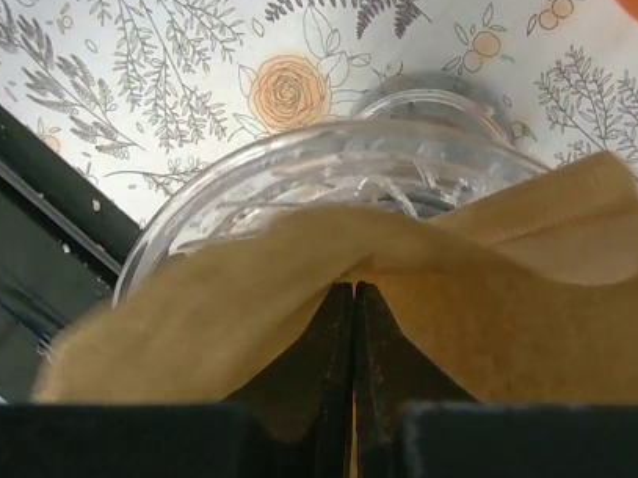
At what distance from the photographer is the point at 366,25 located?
0.288 m

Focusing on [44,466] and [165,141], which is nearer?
[44,466]

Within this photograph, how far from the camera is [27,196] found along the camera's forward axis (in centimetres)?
36.6

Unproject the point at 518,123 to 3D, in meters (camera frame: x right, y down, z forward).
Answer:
(0.096, -0.056, 0.288)

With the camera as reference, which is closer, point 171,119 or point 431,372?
point 431,372

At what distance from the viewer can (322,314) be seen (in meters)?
0.120

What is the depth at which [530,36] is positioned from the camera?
274 mm

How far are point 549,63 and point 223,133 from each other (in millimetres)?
165

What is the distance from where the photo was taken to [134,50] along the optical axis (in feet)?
1.036

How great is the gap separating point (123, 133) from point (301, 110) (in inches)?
3.91

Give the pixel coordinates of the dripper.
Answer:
[308,174]

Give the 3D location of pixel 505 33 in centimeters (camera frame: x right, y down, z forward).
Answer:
(8.6, -9.5, 27.6)

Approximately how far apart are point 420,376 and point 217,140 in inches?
10.03

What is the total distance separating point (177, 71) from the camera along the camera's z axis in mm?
314

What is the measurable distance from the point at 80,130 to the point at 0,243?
0.092m

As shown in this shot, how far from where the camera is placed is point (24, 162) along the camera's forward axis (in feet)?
1.171

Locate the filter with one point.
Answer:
(557, 293)

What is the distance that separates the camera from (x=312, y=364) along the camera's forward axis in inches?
3.70

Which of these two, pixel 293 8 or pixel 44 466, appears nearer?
pixel 44 466
